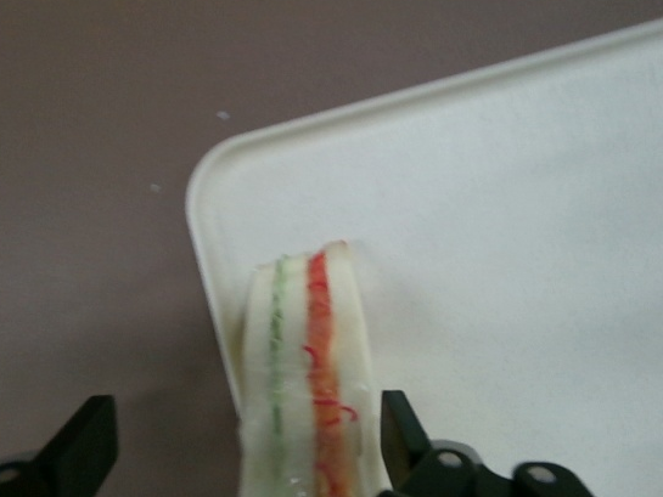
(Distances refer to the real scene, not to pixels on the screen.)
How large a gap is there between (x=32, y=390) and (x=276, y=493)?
6.11 inches

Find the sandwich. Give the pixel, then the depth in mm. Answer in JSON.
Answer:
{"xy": [303, 394], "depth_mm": 178}

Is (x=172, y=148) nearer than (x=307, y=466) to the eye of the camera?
No

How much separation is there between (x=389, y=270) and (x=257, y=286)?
6.4 centimetres

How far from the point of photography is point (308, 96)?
0.236 m

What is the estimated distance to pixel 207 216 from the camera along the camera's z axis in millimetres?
234

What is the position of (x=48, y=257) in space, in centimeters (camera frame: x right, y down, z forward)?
(-14.8, 0.4, 24.1)

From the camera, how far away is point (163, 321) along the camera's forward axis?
0.238m

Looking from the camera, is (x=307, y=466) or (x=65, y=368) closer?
(x=307, y=466)

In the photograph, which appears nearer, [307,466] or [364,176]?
[307,466]

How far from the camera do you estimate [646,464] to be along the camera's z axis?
0.226m

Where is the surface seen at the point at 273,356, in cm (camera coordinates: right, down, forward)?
(-2.3, 4.3, 18.8)

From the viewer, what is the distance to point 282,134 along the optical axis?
234 mm

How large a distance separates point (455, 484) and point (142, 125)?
218 mm

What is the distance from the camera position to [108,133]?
24.0 centimetres

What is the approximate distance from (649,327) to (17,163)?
1.072ft

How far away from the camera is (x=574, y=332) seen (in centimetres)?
22.8

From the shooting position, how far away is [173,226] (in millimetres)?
238
